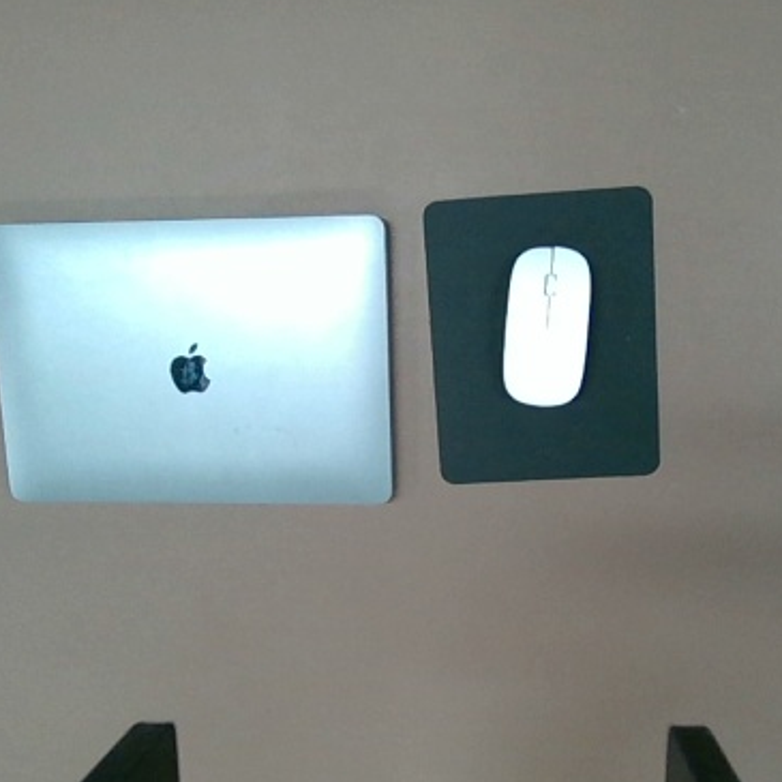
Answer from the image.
Is the silver laptop more likely than the white mouse to fit entirely within the robot hand?

No

Would you need to add to the silver laptop's x-coordinate to reach the centre's x?

Yes

If the robot finishes with the silver laptop and moves on to the white mouse, is its sideways motion in the image to the left or right?

Right

Suppose a gap were cut just big enough for the white mouse to drop through. Could the silver laptop be dropped through it?

No

After exchanging the two side halves of this picture, would the left half contain the white mouse?

Yes

